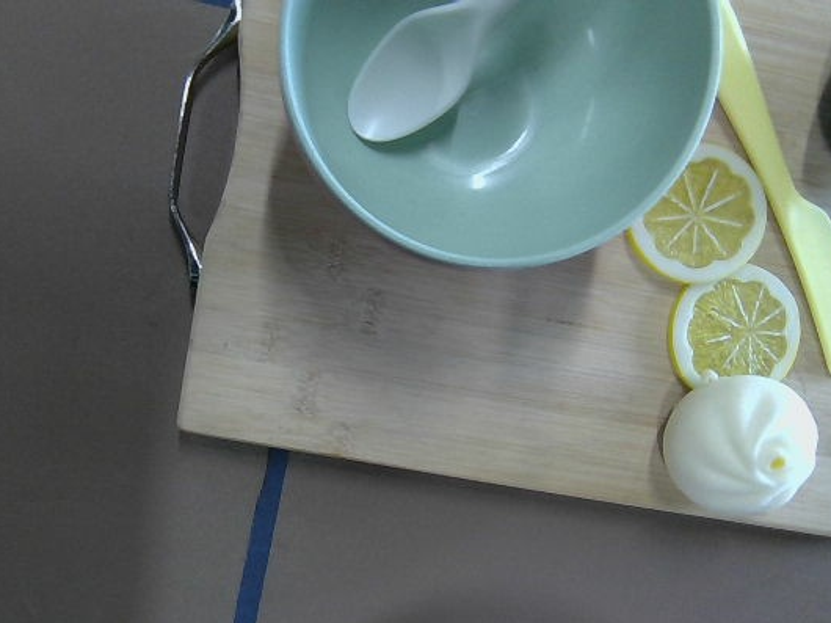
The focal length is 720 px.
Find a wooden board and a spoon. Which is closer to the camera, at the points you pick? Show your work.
Wooden board: pixel (345, 346), depth ~ 30.0 cm
Spoon: pixel (414, 77), depth ~ 26.0 cm
Depths: 26.0 < 30.0
Closer to the camera: spoon
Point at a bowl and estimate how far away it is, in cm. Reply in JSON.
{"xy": [579, 121], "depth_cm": 26.4}
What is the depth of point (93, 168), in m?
0.30
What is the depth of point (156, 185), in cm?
29.9
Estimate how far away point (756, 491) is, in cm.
29.1
